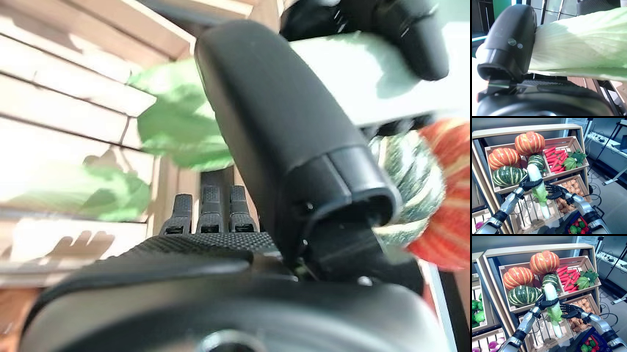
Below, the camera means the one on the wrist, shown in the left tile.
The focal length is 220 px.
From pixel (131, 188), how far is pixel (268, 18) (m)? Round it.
0.37 metres.
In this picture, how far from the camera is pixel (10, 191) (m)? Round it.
0.31 metres.
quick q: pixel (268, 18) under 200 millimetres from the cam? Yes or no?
No.
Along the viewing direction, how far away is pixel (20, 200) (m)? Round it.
0.32 metres.
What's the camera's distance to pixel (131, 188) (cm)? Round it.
37 centimetres.
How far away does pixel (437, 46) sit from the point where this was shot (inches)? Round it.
6 inches.
